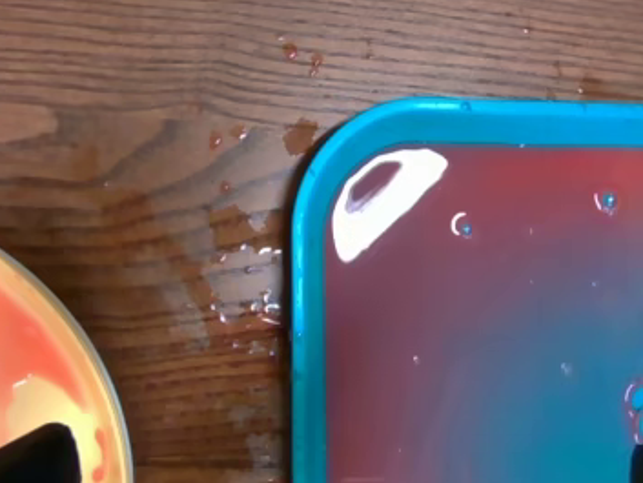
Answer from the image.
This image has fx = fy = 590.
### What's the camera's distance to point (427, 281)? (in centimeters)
Approximately 22.3cm.

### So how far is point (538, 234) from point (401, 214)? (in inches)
Approximately 2.2in.

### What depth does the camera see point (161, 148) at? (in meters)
Approximately 0.213m.

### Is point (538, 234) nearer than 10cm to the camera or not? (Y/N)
N

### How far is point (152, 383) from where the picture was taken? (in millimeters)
Its depth is about 211mm.

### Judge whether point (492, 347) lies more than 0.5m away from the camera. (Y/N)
N

